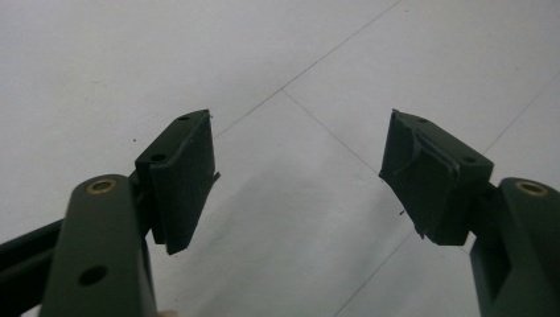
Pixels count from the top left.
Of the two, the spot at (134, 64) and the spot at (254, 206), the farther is the spot at (134, 64).
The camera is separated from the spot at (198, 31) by 175 mm.
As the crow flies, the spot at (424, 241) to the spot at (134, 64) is 177 mm.
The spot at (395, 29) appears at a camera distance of 167 mm.
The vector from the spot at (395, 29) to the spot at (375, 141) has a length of 76 mm.
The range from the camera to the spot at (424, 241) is 119 mm.
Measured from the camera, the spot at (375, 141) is 139 mm away.
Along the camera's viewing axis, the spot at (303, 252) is 120 mm out.
